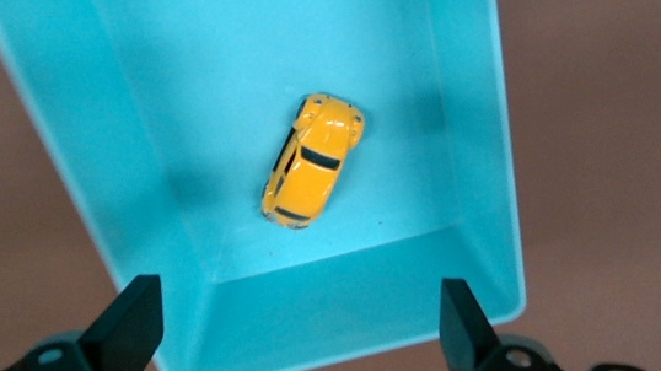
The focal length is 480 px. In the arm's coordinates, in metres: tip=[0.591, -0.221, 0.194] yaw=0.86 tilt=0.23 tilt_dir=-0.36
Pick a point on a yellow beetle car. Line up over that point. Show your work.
Yellow beetle car: at (327, 129)
Spot straight below the gripper: (298, 115)
Error right in the picture ~ 0.021 m
Error up in the picture ~ -0.009 m
Picture right, in the arm's axes = (cos(yaw), sin(yaw)) = (cos(0.86), sin(0.86)) = (0.652, 0.758)
Picture up, in the arm's axes = (-sin(yaw), cos(yaw)) = (-0.758, 0.652)
Move = error right * picture right + error up * picture up = 0.021 * (0.652, 0.758) + (-0.009) * (-0.758, 0.652) = (0.021, 0.010) m
Goal = tip + move = (0.591, -0.221) + (0.021, 0.010) = (0.612, -0.211) m
Length of the move = sqrt(0.021**2 + 0.010**2) = 0.023 m
Lined up to begin with (within 0.02 m)? 0.023 >= 0.02, so no
